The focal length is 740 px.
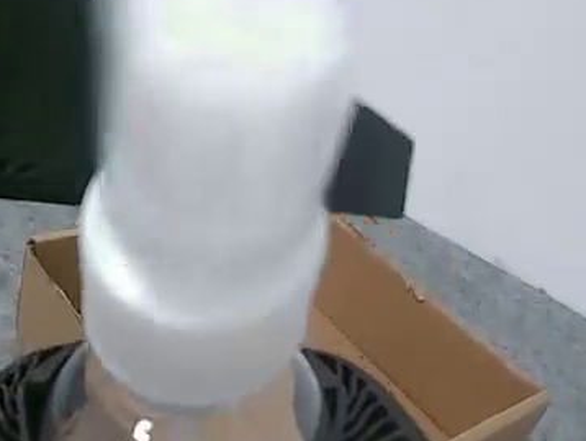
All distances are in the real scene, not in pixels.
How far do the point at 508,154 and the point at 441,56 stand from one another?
0.073 m

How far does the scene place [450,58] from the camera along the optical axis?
1.526 ft

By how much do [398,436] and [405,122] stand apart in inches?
16.03

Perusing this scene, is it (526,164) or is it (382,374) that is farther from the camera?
(526,164)

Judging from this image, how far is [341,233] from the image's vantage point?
0.361 meters

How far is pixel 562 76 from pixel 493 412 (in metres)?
0.213

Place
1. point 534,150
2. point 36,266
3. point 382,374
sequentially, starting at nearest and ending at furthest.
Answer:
1. point 36,266
2. point 382,374
3. point 534,150

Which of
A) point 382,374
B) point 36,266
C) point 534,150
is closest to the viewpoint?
point 36,266

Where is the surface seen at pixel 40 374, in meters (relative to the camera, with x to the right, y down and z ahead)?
(-0.037, 0.023, 0.106)

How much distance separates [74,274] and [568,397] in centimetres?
25.0

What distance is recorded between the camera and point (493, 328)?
1.358ft

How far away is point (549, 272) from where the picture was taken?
0.464 m

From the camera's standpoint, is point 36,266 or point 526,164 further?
point 526,164

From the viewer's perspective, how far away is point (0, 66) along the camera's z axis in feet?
0.266

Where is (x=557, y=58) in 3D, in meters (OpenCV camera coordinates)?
(0.148, -0.092, 0.434)

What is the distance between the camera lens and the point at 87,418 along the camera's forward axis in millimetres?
98

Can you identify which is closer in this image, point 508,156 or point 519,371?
point 519,371

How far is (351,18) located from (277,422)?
424mm

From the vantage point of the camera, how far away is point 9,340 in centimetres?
30.1

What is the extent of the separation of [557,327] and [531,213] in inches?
2.76

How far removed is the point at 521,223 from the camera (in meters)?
0.467

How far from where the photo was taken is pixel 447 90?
473 mm

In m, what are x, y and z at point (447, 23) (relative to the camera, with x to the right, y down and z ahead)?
(0.094, -0.120, 0.460)
